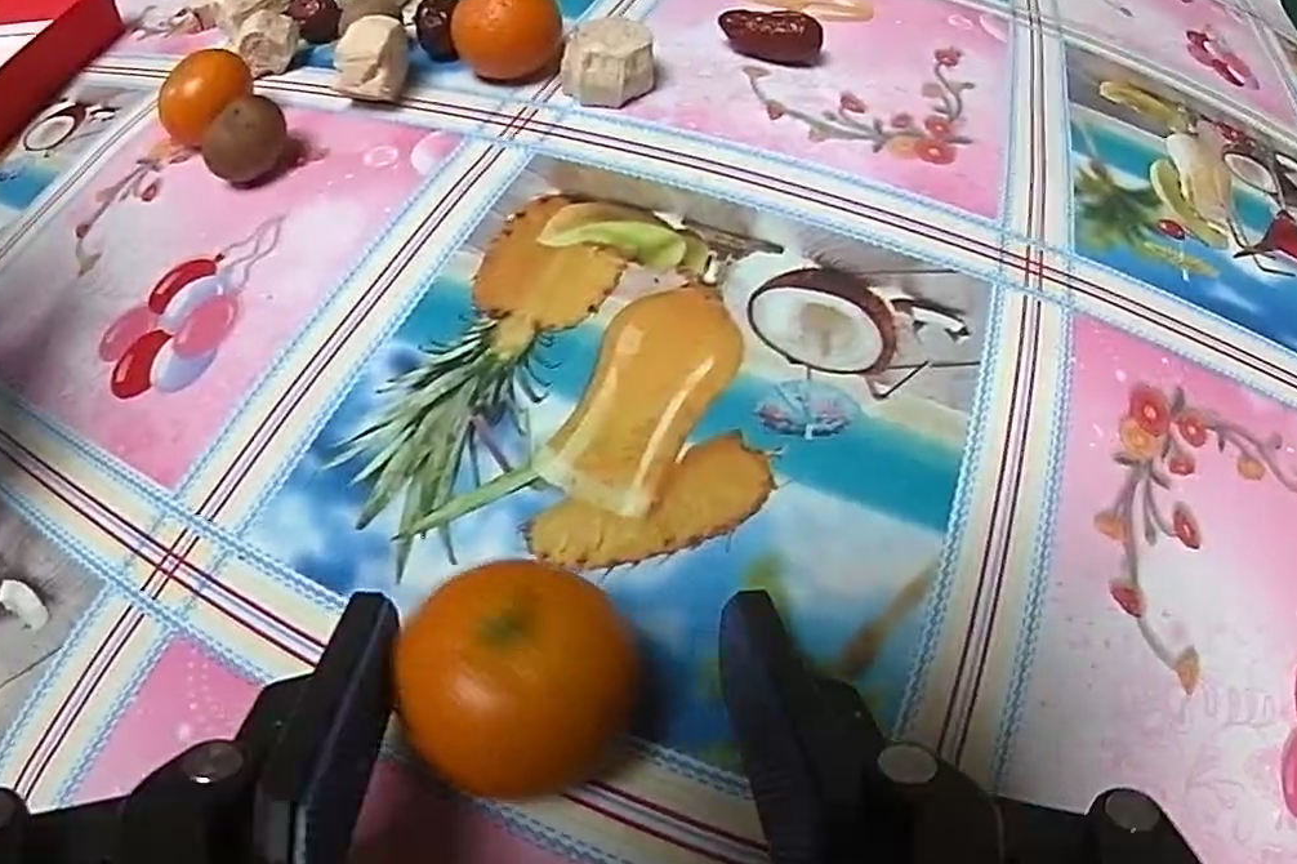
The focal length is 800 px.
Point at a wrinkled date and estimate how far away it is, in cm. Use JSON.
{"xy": [781, 38], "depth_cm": 21.2}
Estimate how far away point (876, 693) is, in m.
0.118
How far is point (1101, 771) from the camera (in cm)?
10.2
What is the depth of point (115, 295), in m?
0.189
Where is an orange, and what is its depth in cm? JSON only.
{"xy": [516, 660], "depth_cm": 9.4}
